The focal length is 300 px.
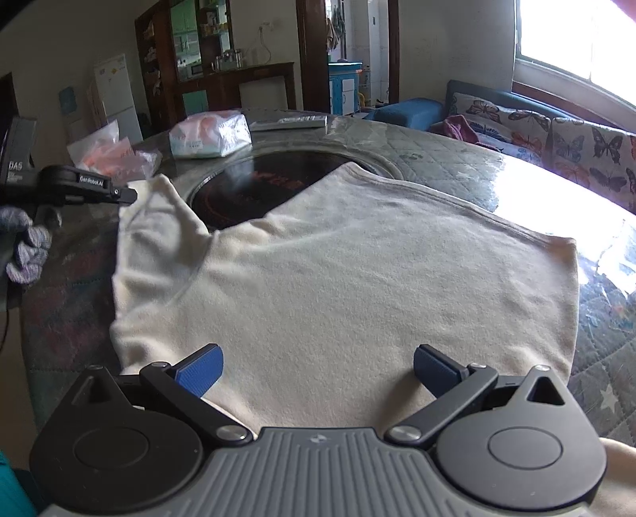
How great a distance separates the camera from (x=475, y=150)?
426 mm

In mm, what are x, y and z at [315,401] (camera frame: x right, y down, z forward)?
(-2, 61, 134)

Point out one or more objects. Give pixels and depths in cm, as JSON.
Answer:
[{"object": "cream shirt", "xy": [358, 286], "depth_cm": 19.7}]

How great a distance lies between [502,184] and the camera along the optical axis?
328 mm

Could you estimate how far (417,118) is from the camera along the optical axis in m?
1.174

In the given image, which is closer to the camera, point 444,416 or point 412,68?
point 444,416

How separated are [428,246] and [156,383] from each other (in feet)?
0.695

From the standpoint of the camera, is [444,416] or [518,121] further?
[518,121]

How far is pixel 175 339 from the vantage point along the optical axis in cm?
16.7

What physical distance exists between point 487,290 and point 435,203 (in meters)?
0.127

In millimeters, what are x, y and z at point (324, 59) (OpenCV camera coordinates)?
(43, -1839, 2009)

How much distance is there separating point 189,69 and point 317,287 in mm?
4932

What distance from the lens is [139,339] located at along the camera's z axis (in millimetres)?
162

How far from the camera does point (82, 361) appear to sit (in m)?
0.157

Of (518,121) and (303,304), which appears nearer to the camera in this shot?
(303,304)

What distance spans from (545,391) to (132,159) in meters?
0.509

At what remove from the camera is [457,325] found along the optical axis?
0.166 metres

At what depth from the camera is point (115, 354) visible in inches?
6.41
